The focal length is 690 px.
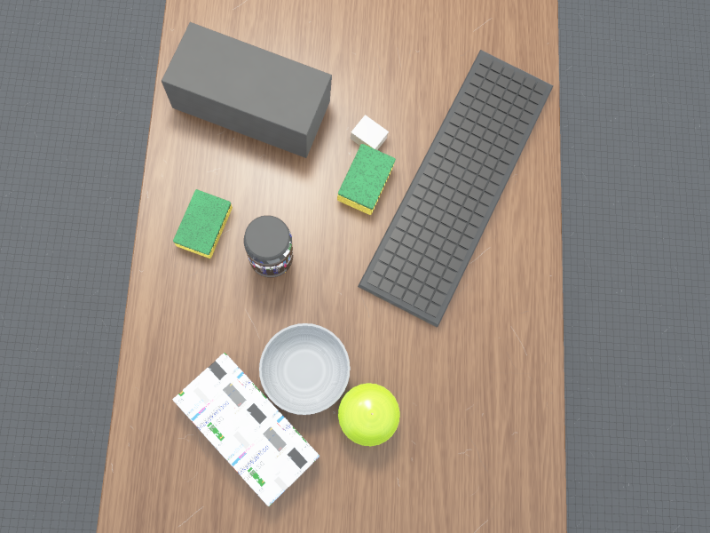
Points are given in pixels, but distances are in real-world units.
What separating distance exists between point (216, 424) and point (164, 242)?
276mm

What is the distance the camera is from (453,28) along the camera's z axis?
1.12 metres

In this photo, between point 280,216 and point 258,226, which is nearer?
point 258,226

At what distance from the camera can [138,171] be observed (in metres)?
1.90

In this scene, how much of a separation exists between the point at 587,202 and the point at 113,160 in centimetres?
134.4

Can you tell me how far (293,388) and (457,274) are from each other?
28.9cm

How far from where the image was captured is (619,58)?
2092 millimetres

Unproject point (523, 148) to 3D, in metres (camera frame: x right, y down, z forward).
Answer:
(0.260, -0.182, 1.064)

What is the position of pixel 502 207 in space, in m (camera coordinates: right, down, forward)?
(0.226, -0.090, 1.053)

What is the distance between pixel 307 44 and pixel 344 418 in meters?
0.59

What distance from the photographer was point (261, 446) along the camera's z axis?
909 mm

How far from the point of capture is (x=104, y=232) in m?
1.86

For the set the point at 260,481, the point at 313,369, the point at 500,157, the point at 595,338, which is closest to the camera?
the point at 260,481

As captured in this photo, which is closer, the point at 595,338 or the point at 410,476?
the point at 410,476

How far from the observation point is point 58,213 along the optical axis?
6.096 feet

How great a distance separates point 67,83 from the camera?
76.53 inches

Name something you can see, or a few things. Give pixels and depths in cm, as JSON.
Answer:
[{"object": "sponge", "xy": [366, 178], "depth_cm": 101.3}, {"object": "bowl", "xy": [304, 369], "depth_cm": 97.2}, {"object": "jar", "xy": [269, 246], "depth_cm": 89.7}, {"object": "keyboard", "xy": [456, 189], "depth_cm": 103.9}]

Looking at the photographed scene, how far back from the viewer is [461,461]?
96.3 centimetres
